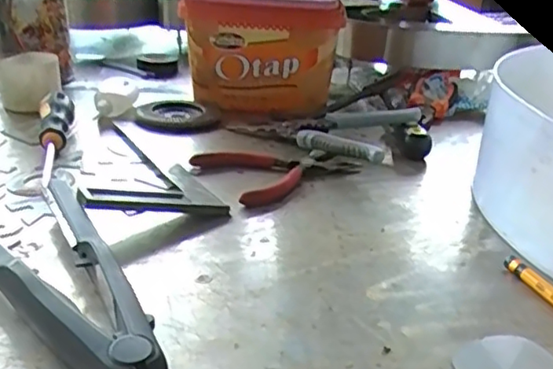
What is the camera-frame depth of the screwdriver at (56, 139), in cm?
57.8
